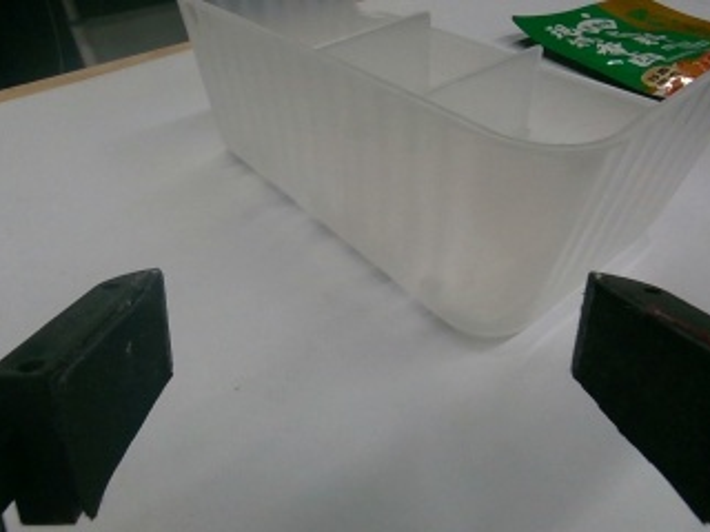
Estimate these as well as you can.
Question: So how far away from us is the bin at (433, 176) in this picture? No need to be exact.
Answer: 15 centimetres

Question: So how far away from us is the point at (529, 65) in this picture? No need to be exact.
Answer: 24 centimetres

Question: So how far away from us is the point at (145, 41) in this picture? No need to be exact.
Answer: 162 centimetres

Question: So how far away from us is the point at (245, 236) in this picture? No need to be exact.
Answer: 24 centimetres

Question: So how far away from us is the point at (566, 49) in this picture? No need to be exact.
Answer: 38 centimetres

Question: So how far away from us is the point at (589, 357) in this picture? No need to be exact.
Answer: 10 centimetres

